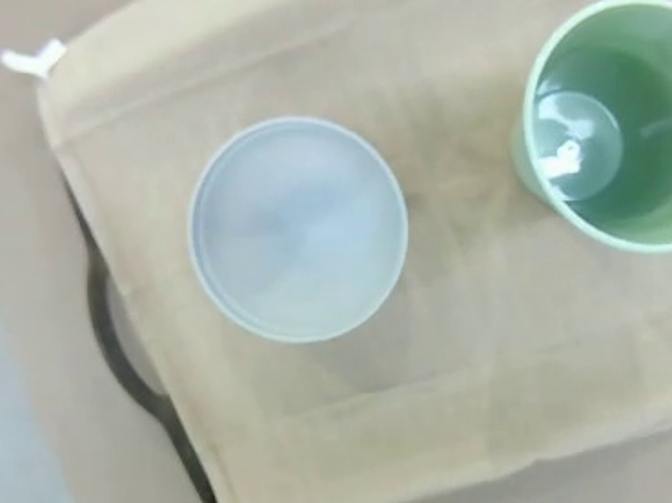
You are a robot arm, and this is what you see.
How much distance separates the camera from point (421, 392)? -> 38.4 centimetres
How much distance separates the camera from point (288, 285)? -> 36.6 centimetres
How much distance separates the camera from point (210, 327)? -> 39.5 centimetres
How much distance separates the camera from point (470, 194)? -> 37.0 centimetres
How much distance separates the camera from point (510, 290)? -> 37.6 centimetres
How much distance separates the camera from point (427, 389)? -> 38.4 centimetres
